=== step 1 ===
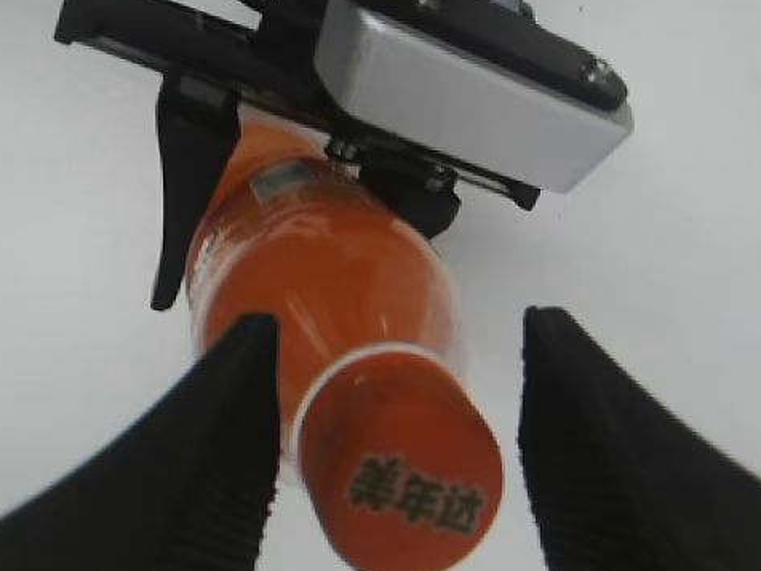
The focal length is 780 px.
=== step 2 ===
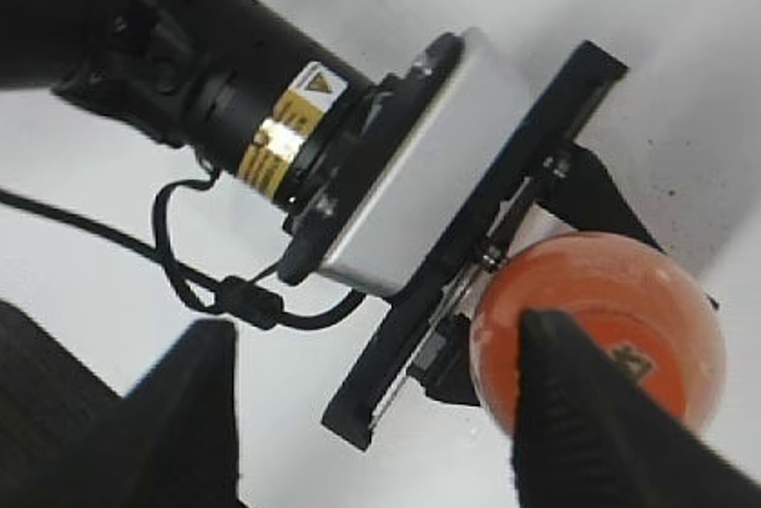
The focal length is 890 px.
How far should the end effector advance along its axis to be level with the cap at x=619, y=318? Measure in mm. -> 37mm
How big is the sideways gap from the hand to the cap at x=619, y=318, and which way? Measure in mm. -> 45mm to the right
